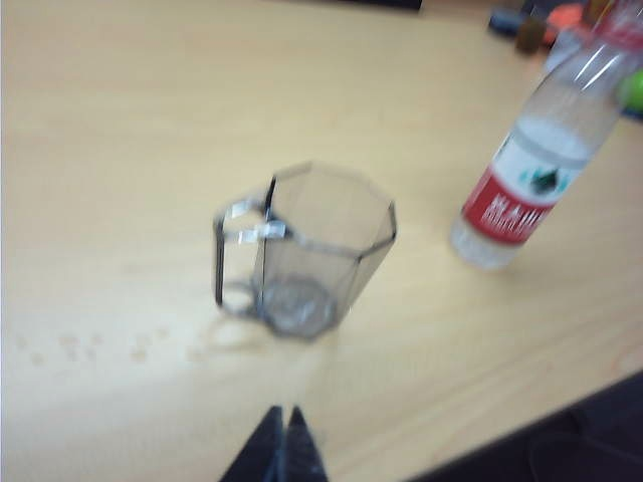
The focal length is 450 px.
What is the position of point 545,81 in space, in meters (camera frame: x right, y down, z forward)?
(0.162, -0.121, 0.346)

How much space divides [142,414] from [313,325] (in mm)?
116

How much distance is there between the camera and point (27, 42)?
53.6 centimetres

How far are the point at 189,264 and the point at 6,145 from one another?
206 millimetres

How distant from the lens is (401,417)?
11.88 inches

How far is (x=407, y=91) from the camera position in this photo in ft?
2.37

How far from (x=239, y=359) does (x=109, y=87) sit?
1.225ft

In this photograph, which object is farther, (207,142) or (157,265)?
(207,142)

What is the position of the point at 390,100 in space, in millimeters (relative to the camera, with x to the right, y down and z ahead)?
(89, -210, 679)

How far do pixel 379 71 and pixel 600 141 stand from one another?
1.568ft

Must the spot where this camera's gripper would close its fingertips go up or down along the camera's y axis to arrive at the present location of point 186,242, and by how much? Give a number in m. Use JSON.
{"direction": "up", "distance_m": 0.038}

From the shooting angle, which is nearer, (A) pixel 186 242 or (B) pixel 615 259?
(A) pixel 186 242

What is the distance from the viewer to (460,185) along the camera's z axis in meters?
0.55

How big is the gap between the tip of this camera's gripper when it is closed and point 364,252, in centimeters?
16.3

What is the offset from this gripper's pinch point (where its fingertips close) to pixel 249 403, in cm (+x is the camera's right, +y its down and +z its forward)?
(-4.0, 6.1, 18.7)

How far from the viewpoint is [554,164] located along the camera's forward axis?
351 millimetres

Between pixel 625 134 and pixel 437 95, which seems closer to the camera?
pixel 437 95

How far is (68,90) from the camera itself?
19.04 inches

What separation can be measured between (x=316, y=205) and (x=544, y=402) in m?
0.22

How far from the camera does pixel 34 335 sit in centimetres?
27.8

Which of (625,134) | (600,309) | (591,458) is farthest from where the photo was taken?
(591,458)

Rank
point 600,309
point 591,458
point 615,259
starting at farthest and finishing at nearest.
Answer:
point 591,458 → point 615,259 → point 600,309

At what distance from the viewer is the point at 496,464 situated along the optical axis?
46.27 inches

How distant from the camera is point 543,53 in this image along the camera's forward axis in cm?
108.6

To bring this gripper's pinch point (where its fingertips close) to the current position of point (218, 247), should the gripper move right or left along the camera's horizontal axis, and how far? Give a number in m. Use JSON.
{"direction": "left", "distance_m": 0.054}

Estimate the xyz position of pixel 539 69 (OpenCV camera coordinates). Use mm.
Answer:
(457, -378, 1003)

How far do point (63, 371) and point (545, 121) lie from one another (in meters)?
0.36
